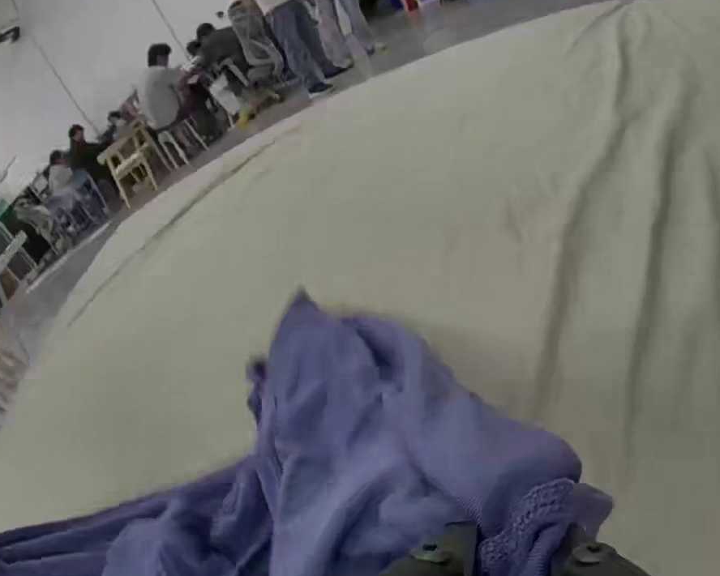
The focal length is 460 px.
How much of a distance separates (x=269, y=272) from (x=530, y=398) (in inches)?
14.99

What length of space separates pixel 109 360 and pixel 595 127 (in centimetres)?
76.4

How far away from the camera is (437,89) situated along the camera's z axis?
2.503 feet

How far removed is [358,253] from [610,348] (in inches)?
11.35

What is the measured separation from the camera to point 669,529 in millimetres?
160

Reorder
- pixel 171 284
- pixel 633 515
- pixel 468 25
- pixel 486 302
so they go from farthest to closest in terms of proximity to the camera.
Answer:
pixel 468 25 > pixel 171 284 > pixel 486 302 > pixel 633 515

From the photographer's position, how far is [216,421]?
1.368 feet

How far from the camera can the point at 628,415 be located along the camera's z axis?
21.3 centimetres

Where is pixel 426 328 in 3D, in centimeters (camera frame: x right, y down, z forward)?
(5.0, 3.1, 34.9)

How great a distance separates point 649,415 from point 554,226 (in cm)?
19.2

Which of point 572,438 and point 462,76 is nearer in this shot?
point 572,438

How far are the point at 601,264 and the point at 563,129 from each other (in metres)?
0.237

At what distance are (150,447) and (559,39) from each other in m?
0.877

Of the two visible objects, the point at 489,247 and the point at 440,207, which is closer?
the point at 489,247

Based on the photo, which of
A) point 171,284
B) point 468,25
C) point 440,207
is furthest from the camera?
point 468,25

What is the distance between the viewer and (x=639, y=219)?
30.8cm

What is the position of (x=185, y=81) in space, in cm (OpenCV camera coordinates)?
(-197.1, -214.4, 451.3)

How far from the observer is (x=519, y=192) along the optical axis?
415 millimetres

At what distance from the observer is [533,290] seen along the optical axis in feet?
1.039

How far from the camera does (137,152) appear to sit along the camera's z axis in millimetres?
4849

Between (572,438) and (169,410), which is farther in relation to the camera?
(169,410)

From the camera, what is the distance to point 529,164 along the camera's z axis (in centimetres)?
44.2

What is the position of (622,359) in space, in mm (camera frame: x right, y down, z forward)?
(153, 42, 238)
